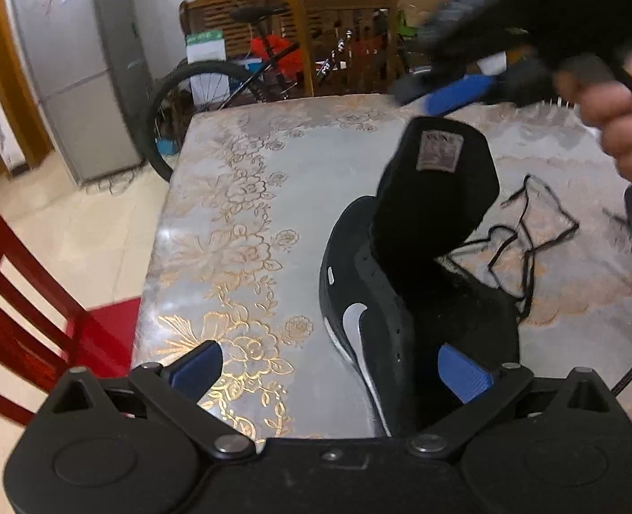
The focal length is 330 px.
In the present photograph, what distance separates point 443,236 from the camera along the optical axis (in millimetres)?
240

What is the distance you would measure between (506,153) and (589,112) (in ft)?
1.24

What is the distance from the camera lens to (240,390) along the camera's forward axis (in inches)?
10.35

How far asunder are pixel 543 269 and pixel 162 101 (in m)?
1.53

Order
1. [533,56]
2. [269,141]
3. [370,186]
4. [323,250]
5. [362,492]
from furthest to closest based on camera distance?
[269,141] > [370,186] > [323,250] > [533,56] > [362,492]

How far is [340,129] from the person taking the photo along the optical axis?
0.52 m

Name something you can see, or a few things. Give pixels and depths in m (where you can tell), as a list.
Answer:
- bicycle (233, 80)
- floral table (233, 228): 0.388 m
- red chair (23, 313)
- black shoe (395, 309)
- grey fridge (76, 71): 1.219 m
- black lace (529, 232)

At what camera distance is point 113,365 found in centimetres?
61.8

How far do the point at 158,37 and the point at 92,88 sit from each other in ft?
2.09

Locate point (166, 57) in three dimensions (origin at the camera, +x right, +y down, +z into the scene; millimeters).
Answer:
(-1008, -1324, 1768)

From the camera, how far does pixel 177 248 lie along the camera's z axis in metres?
0.37

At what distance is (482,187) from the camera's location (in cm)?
21.1

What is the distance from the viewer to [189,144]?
530 millimetres

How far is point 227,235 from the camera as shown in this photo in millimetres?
380

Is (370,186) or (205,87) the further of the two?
(205,87)

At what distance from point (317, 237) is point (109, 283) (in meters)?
1.30

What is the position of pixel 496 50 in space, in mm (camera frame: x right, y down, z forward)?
(93, -109, 131)

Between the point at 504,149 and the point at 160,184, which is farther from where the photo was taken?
the point at 160,184
